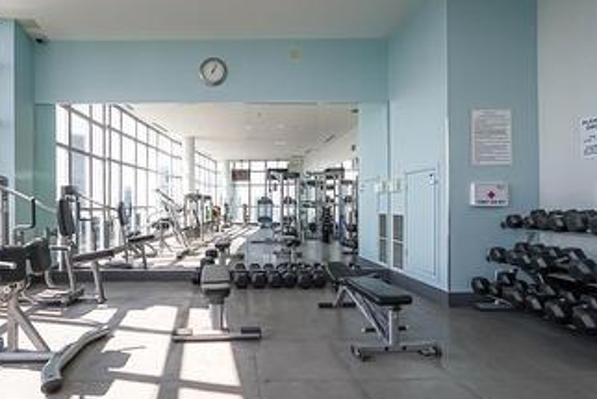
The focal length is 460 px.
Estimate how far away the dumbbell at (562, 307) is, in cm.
315.0
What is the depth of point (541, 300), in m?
3.414
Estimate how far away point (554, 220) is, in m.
3.582
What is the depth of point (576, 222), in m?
3.320
